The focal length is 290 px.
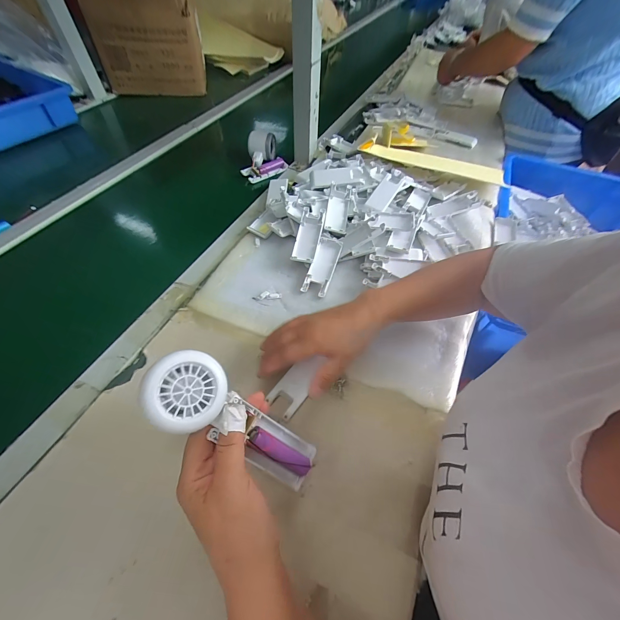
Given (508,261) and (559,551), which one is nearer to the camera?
(559,551)

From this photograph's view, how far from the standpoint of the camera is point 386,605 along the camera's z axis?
0.27 m

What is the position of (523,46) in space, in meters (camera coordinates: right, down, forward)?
(0.476, -0.587, 0.655)

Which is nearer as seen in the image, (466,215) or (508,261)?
(508,261)

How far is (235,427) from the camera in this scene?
0.722 ft

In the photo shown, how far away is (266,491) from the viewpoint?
0.31 m

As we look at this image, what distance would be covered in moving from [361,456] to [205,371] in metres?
0.22

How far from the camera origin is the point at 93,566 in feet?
0.90

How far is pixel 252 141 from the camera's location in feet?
2.18

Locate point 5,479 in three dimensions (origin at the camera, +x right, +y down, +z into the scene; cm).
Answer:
(-32.0, 17.9, 30.9)

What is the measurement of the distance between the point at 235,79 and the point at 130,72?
1.177 feet

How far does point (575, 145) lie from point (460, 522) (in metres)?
0.93

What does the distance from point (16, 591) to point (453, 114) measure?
121.0 cm

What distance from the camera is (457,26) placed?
148.3 centimetres

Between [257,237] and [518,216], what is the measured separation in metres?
0.61

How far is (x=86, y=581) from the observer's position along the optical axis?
0.27 m

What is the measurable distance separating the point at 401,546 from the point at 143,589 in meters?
0.24

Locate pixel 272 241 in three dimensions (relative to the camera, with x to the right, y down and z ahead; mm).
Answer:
(-67, -122, 525)

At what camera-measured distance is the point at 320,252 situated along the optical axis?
1.595 feet

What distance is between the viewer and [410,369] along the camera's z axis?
402 mm

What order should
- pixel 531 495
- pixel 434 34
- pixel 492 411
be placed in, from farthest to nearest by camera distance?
pixel 434 34 → pixel 492 411 → pixel 531 495

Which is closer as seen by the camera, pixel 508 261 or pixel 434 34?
pixel 508 261

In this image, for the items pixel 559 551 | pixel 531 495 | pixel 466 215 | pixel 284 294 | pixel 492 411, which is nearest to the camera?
pixel 559 551
